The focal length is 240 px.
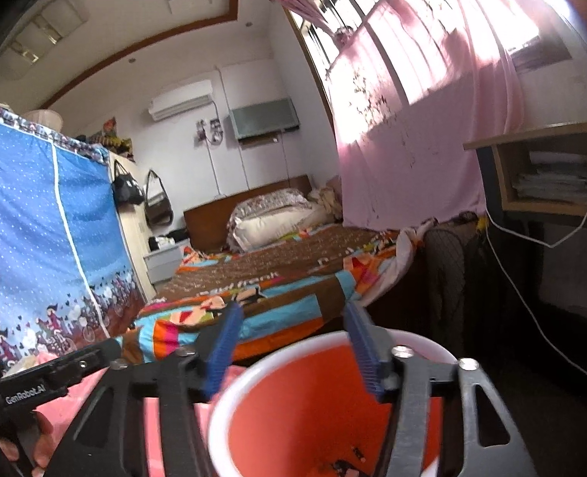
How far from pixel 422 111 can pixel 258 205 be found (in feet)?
5.124

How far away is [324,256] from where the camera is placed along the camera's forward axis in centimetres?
110.1

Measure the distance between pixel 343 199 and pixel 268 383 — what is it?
1.576 metres

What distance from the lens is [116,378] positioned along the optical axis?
0.060 meters

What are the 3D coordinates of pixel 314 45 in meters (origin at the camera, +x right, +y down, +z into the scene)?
(0.193, -1.691, 1.550)

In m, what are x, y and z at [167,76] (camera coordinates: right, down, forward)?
(-1.584, -2.080, 2.152)

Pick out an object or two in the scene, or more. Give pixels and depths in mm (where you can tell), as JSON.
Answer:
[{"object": "white cable", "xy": [519, 293]}, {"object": "pink curtain", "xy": [425, 141], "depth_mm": 875}, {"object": "red bucket", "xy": [307, 422], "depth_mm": 287}]

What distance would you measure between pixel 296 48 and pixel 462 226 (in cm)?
217.9

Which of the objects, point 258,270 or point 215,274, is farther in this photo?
point 215,274

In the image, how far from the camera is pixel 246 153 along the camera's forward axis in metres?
2.482

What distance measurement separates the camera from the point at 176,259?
2.001m

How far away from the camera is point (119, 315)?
1.166 meters

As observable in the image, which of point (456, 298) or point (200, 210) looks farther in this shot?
point (200, 210)

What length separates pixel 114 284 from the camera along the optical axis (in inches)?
48.70

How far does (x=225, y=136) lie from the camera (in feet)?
7.922

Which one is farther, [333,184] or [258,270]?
[333,184]

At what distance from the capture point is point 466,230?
509 mm

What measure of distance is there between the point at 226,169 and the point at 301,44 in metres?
1.543
